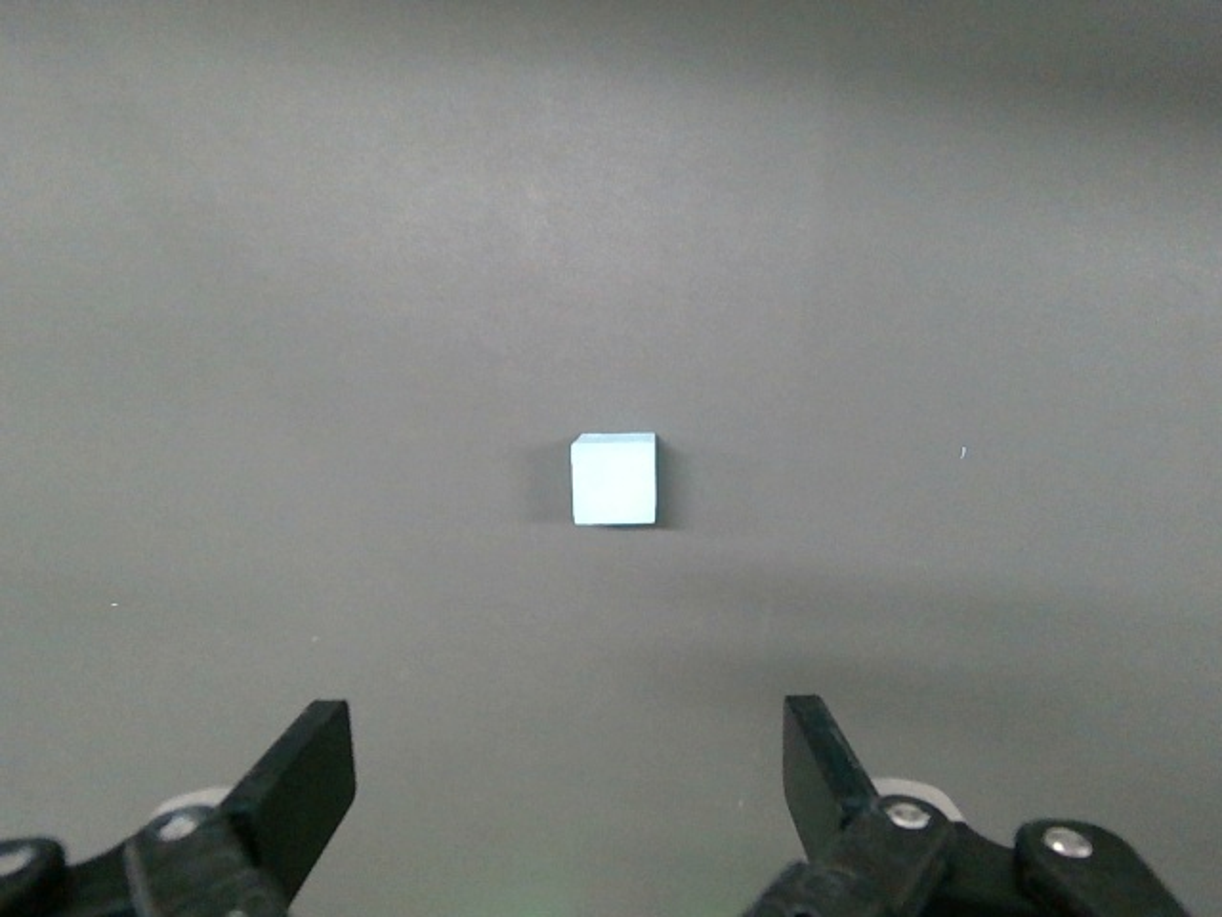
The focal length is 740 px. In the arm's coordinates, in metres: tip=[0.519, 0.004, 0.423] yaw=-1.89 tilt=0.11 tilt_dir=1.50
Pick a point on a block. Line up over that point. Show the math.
Block: at (613, 463)
Spot straight below the gripper: (661, 482)
Offset right in the picture ≈ -0.031 m
Offset up in the picture ≈ 0.021 m
Picture right, in the arm's axes = (cos(yaw), sin(yaw)) = (cos(-1.89), sin(-1.89)) = (-0.314, -0.949)
Picture up, in the arm's axes = (-sin(yaw), cos(yaw)) = (0.949, -0.314)
Move = offset right × picture right + offset up × picture up = -0.031 × (-0.314, -0.949) + 0.021 × (0.949, -0.314) = (0.030, 0.023) m
Target = tip + move = (0.519, 0.004) + (0.030, 0.023) = (0.549, 0.027) m
Distance to move = √(0.030² + 0.023²) = 0.038 m
Lined up before the move (within 0.02 m)? 0.038 ≥ 0.02, so no
